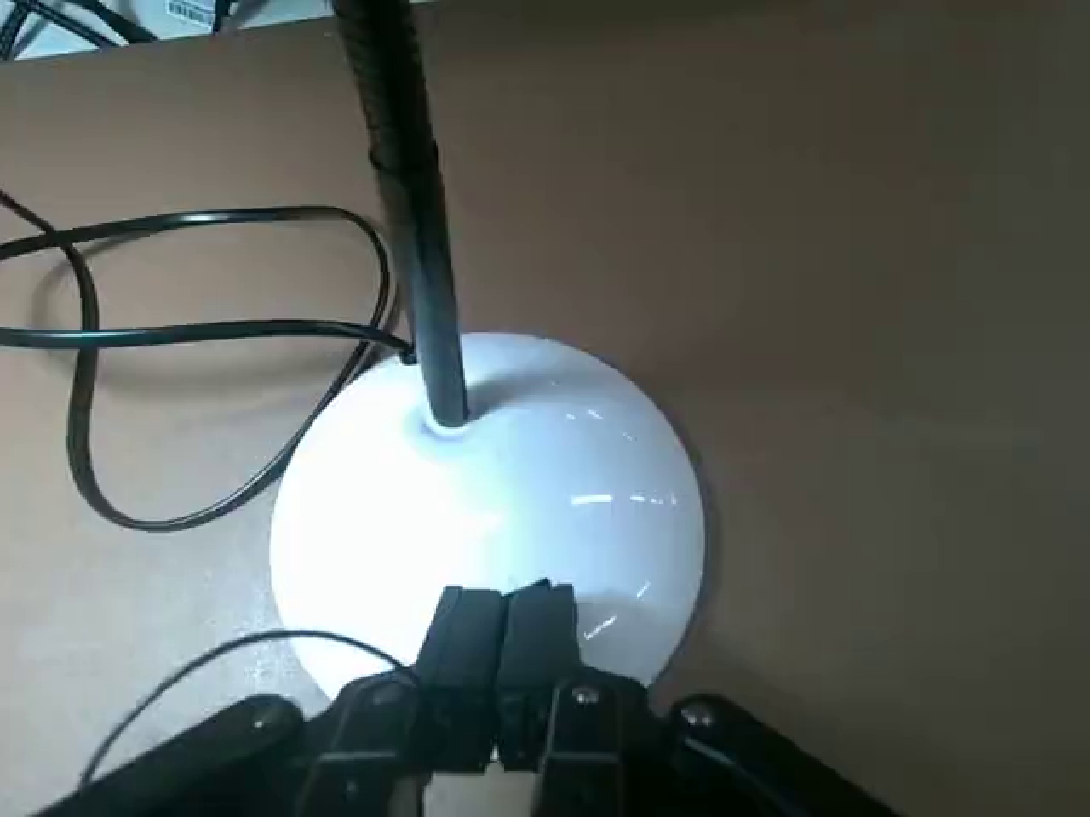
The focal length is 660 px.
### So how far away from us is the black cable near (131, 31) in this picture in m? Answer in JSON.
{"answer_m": 0.314}

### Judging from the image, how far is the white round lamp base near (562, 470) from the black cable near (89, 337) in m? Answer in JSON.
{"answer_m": 0.143}

